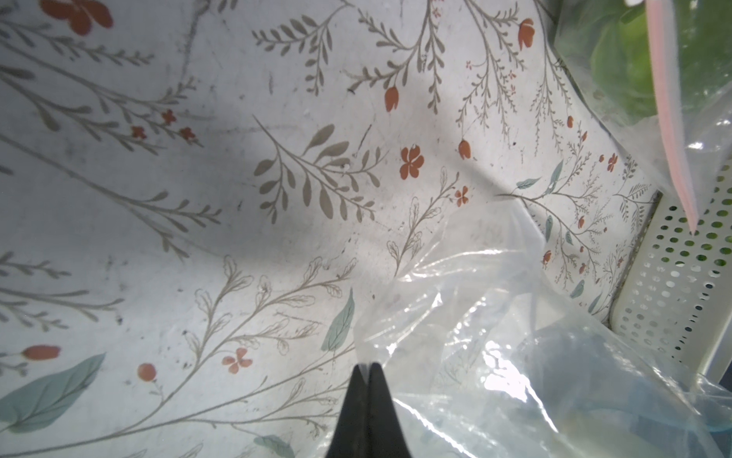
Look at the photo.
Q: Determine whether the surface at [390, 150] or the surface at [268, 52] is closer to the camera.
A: The surface at [268, 52]
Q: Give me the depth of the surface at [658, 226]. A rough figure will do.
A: Roughly 31 centimetres
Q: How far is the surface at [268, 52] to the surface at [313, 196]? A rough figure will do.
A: Roughly 5 centimetres
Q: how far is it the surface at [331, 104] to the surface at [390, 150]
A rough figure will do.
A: Roughly 4 centimetres
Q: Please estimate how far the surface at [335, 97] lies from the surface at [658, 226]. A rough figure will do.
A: Roughly 41 centimetres
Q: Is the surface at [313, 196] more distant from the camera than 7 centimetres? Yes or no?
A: Yes
